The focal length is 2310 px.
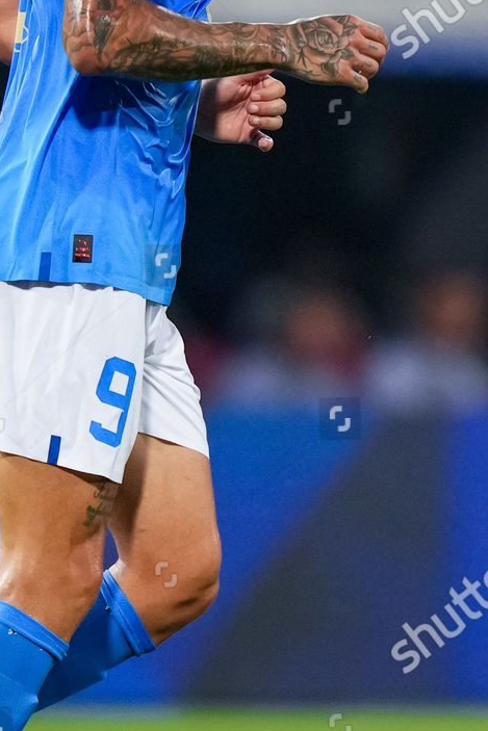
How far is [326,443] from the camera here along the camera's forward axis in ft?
34.4

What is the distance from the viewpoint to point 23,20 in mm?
4412

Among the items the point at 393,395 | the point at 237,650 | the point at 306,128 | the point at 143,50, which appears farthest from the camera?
the point at 306,128

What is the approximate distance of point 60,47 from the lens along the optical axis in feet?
14.0

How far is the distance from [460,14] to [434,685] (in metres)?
4.28

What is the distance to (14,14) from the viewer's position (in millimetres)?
4763

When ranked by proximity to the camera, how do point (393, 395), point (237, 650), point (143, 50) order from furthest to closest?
point (393, 395) > point (237, 650) > point (143, 50)

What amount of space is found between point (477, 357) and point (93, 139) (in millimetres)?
8946

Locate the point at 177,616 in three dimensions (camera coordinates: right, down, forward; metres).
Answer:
(-0.13, 0.49, 4.52)

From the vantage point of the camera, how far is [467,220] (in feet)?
51.0

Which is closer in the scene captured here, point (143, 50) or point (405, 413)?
point (143, 50)

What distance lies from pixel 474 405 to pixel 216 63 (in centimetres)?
678

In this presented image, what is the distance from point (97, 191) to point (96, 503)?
571mm

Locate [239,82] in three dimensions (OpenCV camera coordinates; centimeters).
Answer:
(-1, -58, 473)

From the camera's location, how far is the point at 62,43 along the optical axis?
4199 mm

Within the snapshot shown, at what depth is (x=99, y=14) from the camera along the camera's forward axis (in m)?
4.02

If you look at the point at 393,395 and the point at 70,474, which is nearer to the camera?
the point at 70,474

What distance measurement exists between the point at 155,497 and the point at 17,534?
361mm

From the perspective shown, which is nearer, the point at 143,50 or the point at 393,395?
the point at 143,50

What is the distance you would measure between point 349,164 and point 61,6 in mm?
11236

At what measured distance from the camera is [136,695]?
1058 cm

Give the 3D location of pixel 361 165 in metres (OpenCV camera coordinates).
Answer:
(0.79, -1.34, 15.46)

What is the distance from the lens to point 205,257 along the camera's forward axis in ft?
50.6
